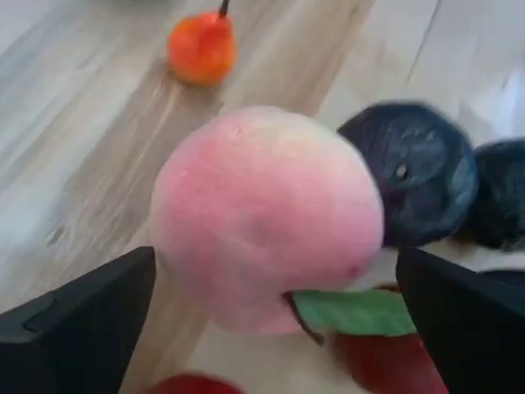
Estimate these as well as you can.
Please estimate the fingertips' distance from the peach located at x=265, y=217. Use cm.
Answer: 2.5
